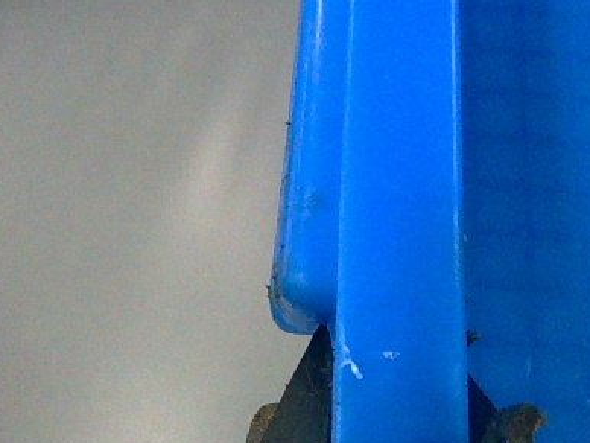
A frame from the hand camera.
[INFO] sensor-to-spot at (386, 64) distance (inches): 3.1
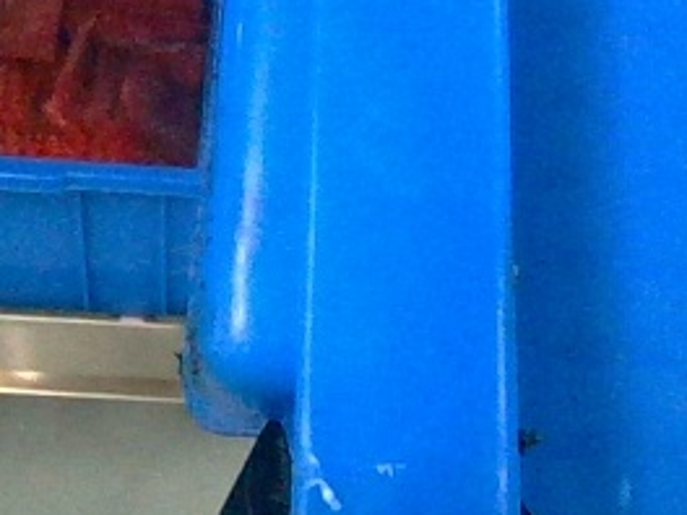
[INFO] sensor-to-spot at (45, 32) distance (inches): 39.7
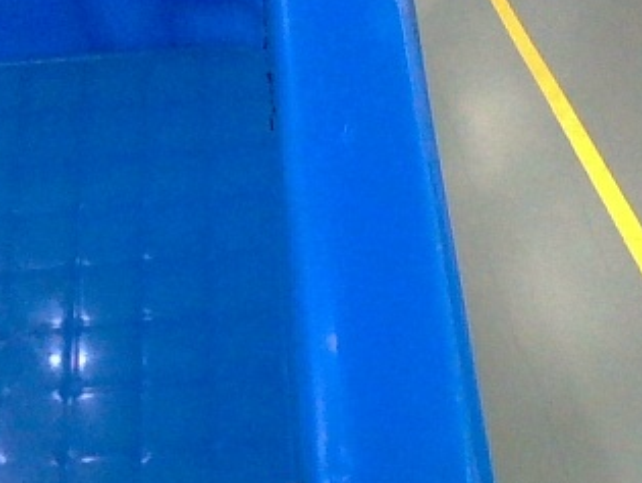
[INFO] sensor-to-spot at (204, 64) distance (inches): 11.5
